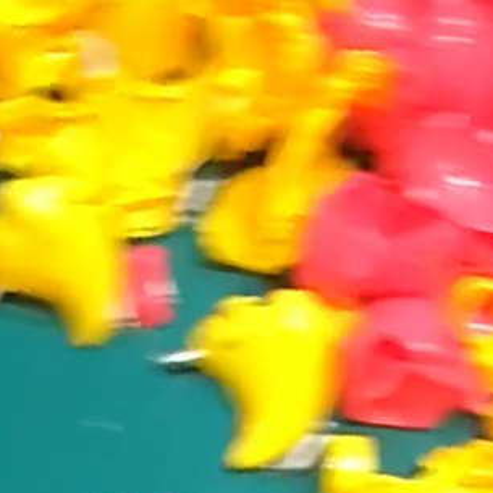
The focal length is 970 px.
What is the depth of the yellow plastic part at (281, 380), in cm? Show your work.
Opposite edges: (271, 291), (271, 466)
Actual size: about 6.3 cm
Size in pixels = 466 - 291 = 175 px
Depth = focal length * actual size / size in pixels = 970 * 6.3 / 175 = 34.9 cm
